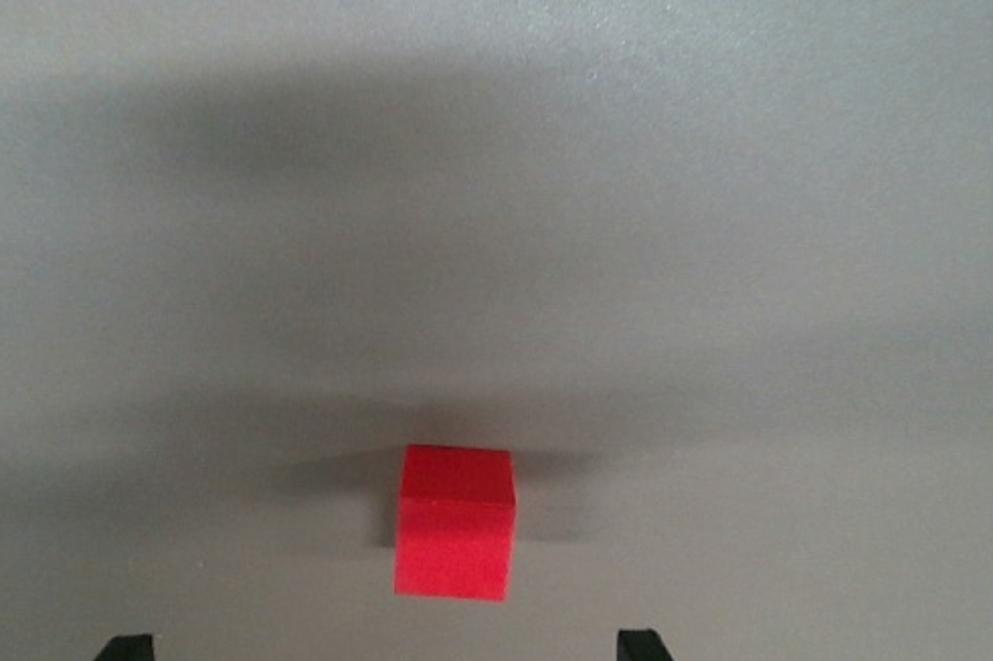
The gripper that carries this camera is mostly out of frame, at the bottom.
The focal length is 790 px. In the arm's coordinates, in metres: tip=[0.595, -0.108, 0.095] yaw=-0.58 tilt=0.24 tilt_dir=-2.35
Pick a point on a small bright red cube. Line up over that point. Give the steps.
Small bright red cube: at (460, 488)
Spot straight below the gripper: (417, 432)
Offset right in the picture ≈ 0.014 m
Offset up in the picture ≈ -0.007 m
Picture right, in the arm's axes = (cos(yaw), sin(yaw)) = (cos(-0.58), sin(-0.58)) = (0.836, -0.548)
Picture up, in the arm's axes = (-sin(yaw), cos(yaw)) = (0.548, 0.836)
Move = offset right × picture right + offset up × picture up = 0.014 × (0.836, -0.548) + (-0.007) × (0.548, 0.836) = (0.008, -0.014) m
Goal = tip + move = (0.595, -0.108) + (0.008, -0.014) = (0.603, -0.122) m
Length of the move = √(0.008² + (-0.014)²) = 0.016 m
Lined up already (within 0.02 m)? 0.016 < 0.02, so yes
